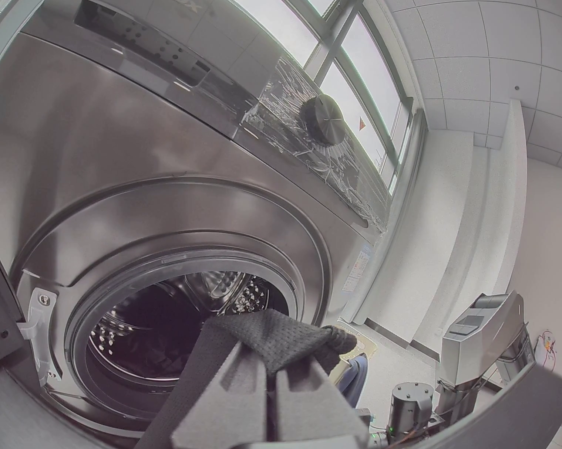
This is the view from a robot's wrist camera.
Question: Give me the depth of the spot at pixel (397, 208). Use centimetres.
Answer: approx. 200.5 cm

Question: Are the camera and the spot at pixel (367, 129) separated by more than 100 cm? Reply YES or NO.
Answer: YES

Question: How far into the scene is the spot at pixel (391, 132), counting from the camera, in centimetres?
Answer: approx. 199.0 cm

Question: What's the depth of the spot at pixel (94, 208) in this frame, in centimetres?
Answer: approx. 10.2 cm

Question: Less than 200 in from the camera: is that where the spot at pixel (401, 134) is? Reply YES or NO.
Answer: YES

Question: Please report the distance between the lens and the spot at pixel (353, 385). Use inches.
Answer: approx. 19.9 in

